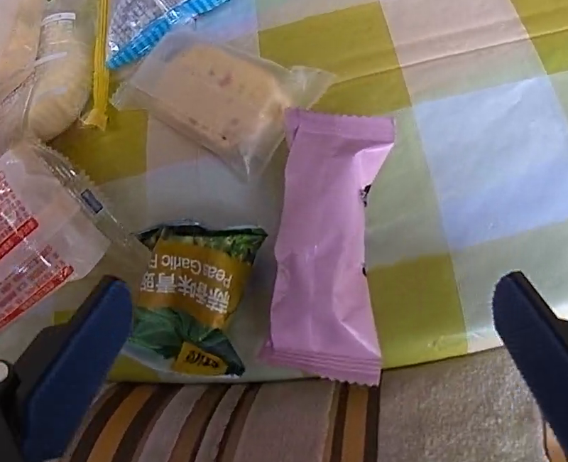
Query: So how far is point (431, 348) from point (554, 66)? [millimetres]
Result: About 116 millimetres, straight-line.
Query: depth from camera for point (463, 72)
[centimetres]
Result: 15 centimetres.
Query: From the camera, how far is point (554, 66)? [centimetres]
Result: 14 centimetres.
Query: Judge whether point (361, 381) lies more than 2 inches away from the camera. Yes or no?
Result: yes
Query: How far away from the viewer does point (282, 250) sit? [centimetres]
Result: It's about 13 centimetres away.
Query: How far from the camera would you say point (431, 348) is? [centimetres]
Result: Roughly 13 centimetres.
